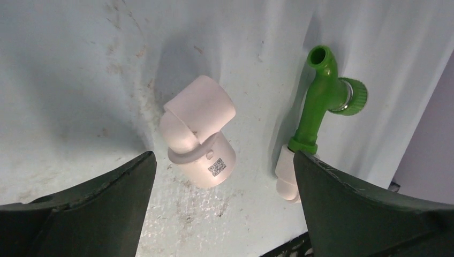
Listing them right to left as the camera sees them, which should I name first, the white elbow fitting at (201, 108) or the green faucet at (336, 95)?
The green faucet.
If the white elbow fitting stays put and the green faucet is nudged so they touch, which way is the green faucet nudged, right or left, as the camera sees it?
Left.
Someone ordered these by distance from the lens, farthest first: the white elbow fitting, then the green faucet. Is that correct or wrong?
Wrong.
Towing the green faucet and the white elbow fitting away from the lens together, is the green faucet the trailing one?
No.
